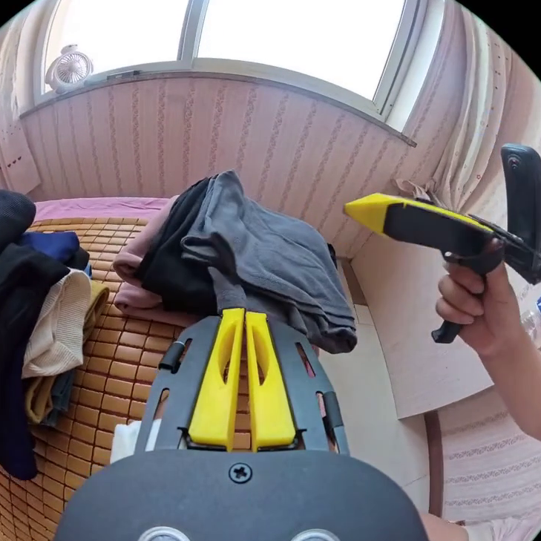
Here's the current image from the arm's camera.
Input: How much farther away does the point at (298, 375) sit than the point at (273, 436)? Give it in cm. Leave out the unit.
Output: 2.4
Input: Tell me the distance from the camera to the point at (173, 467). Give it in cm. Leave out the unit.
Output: 3.4
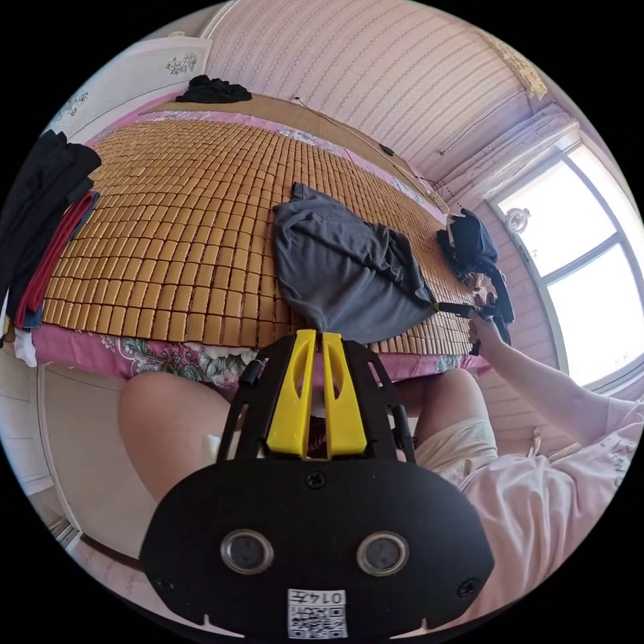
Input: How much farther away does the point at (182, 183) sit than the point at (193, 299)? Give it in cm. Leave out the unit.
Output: 5.2
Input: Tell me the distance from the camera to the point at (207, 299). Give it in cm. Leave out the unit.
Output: 25.1
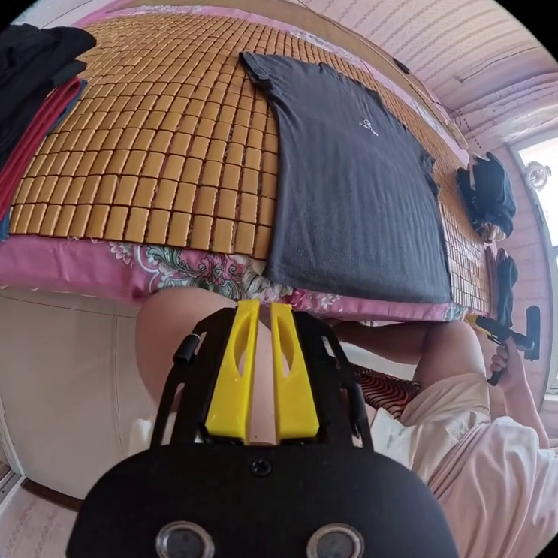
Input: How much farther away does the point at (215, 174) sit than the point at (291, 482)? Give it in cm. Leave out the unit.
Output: 21.7
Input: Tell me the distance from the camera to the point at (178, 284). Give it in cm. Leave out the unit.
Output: 24.9
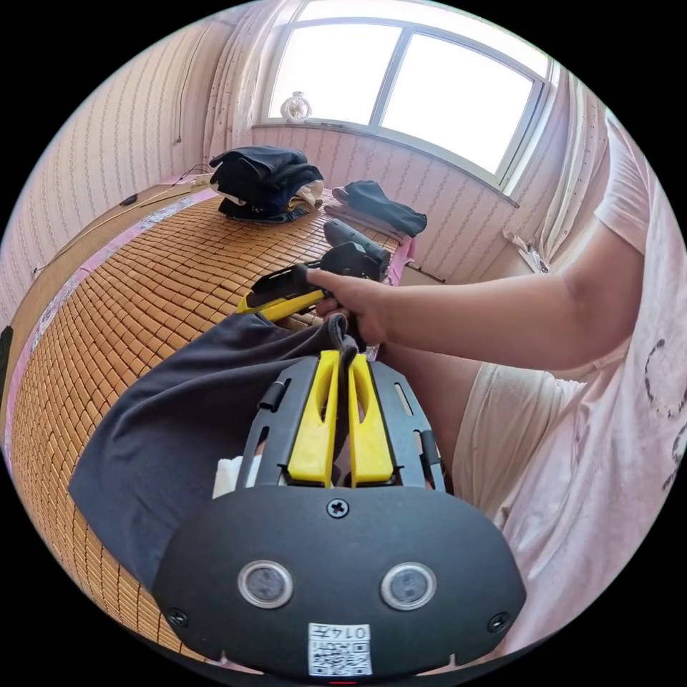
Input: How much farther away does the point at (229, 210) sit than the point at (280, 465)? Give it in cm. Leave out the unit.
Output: 44.9
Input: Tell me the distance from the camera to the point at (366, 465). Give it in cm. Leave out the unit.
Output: 6.2
